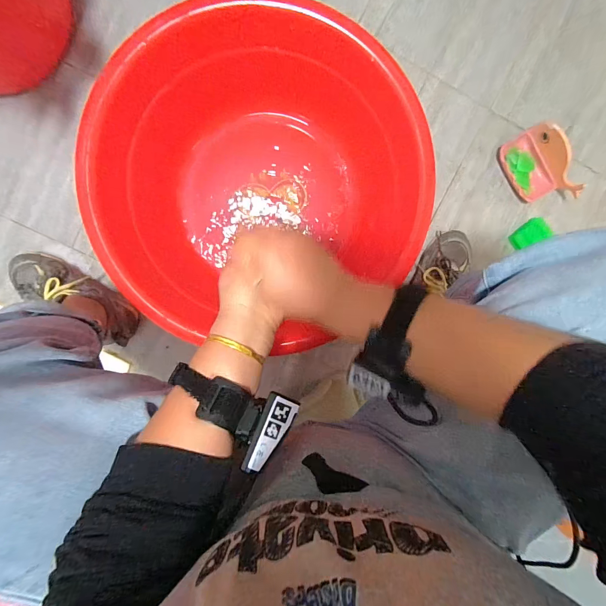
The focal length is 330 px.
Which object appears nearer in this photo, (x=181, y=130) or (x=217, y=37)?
(x=217, y=37)

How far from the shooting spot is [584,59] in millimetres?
577

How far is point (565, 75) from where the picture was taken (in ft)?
1.918

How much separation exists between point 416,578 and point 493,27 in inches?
32.21

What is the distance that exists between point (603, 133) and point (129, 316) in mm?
960

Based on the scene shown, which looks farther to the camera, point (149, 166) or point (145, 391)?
point (149, 166)

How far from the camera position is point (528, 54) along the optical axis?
58.3cm

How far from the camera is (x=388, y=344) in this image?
0.973 ft

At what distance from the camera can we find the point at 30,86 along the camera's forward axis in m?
0.524

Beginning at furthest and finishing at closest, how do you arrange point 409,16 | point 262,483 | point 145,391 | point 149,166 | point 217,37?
point 409,16
point 149,166
point 217,37
point 145,391
point 262,483

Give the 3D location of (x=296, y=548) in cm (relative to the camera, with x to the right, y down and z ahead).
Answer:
(-0.3, 13.3, 18.9)

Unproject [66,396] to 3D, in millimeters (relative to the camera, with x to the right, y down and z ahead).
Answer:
(-186, 73, 273)

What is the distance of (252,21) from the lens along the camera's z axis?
419mm

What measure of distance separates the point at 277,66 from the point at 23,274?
54.3 cm

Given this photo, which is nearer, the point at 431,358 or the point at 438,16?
the point at 431,358

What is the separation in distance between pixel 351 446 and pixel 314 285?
0.565 ft

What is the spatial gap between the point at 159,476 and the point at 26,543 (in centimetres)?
8.9

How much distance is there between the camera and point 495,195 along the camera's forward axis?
0.626 m

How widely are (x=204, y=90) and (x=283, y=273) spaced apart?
40.0 cm

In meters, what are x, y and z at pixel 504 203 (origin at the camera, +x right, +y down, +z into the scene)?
(0.397, -0.197, 0.630)

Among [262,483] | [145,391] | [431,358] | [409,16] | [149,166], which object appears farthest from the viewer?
[409,16]

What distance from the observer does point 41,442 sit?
0.253 meters

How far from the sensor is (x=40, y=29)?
504 millimetres
